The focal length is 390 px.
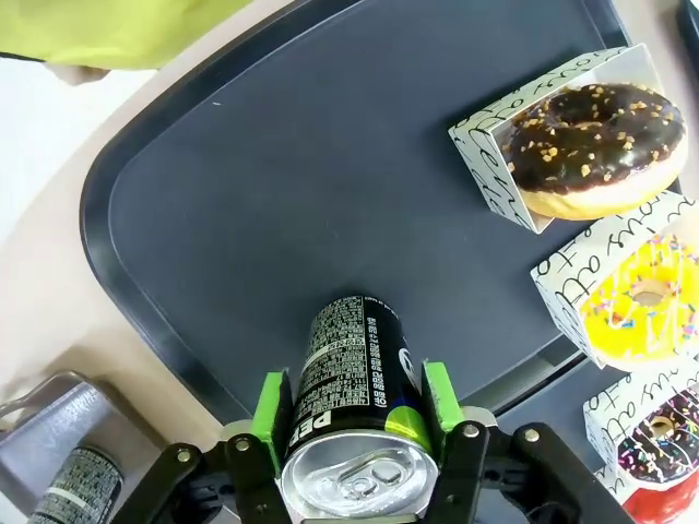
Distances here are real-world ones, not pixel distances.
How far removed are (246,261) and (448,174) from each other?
117mm

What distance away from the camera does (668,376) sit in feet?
0.787

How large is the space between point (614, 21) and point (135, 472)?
1.543 ft

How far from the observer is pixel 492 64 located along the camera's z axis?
0.582 ft

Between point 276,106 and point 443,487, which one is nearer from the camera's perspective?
point 443,487

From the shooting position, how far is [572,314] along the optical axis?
187mm

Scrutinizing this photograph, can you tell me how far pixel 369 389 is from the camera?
121mm

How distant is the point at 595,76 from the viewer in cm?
14.5

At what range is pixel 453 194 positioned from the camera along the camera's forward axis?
20.3cm

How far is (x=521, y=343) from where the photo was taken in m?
0.244

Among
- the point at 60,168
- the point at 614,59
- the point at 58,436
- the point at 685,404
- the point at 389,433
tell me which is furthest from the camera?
the point at 58,436

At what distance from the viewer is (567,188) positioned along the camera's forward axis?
125 millimetres

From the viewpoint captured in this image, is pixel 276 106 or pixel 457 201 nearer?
pixel 276 106

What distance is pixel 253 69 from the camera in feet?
0.557

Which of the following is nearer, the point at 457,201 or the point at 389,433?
the point at 389,433

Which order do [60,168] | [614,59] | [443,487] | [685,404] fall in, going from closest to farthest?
[443,487] < [614,59] < [60,168] < [685,404]

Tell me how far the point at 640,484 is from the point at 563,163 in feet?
0.833

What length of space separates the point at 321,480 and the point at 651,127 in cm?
16.8

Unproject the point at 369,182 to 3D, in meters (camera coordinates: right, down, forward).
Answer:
(0.007, -0.051, 0.197)

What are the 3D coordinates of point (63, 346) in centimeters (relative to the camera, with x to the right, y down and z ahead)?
(-20.3, 4.5, 21.8)

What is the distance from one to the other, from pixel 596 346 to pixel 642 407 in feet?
0.415

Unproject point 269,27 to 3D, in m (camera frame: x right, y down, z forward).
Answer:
(-0.042, -0.122, 0.159)

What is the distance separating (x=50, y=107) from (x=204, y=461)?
1.211m
